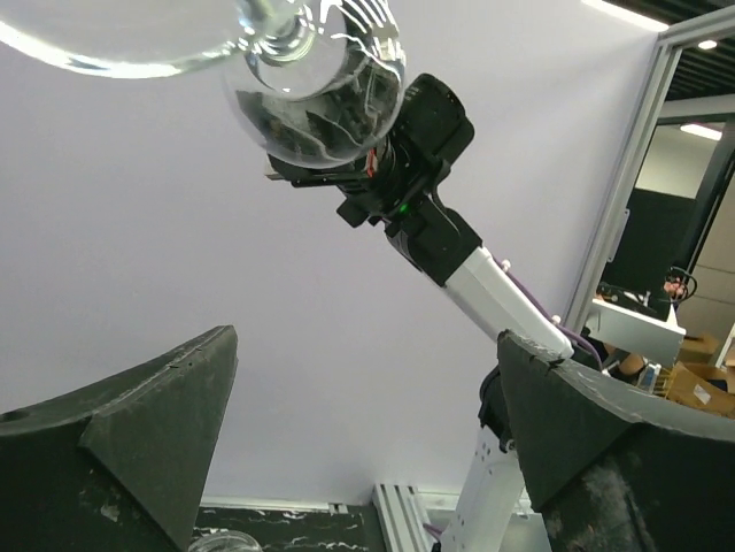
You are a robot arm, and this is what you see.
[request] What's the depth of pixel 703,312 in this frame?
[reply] Looks like 4.10 m.
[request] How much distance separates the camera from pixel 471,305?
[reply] Maybe 0.43 m.
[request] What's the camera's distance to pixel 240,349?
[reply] 0.77 m.
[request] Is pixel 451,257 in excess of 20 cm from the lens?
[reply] Yep.
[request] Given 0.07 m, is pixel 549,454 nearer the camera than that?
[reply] Nope.
